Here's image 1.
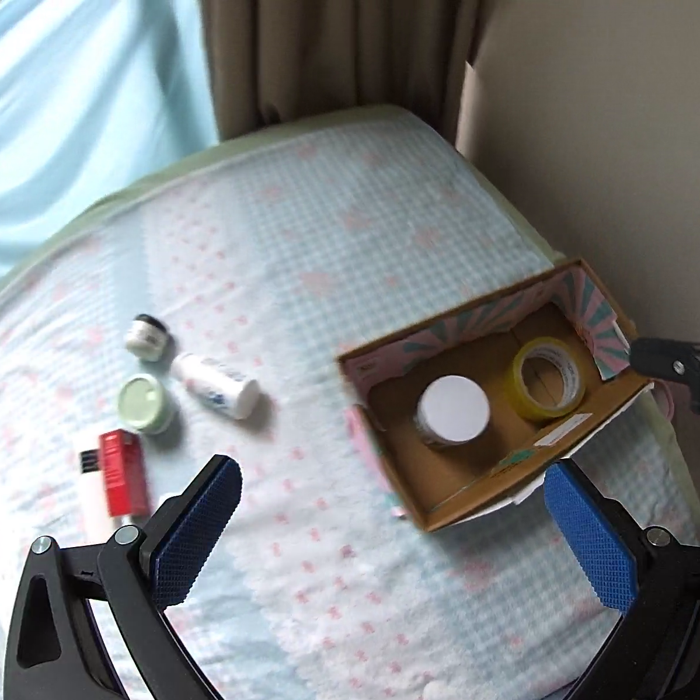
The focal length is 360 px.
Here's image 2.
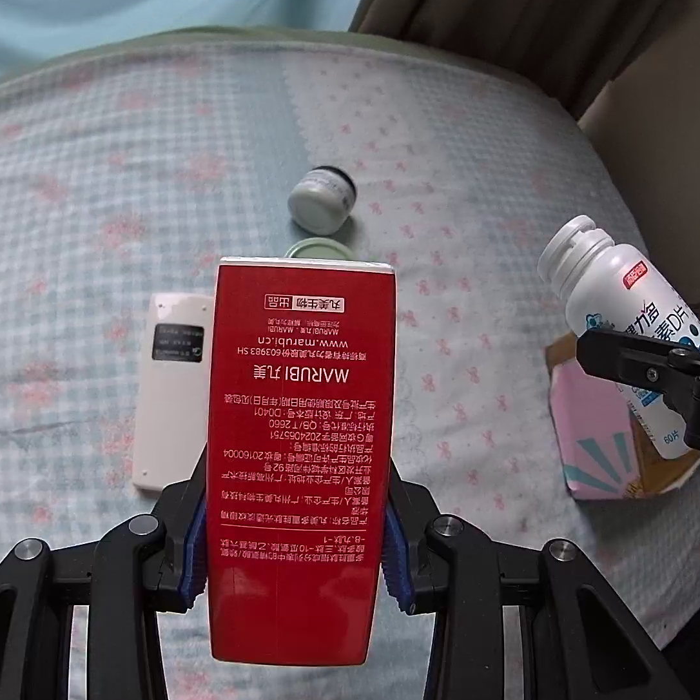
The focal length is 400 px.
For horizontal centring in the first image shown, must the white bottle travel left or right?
right
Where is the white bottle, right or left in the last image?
right
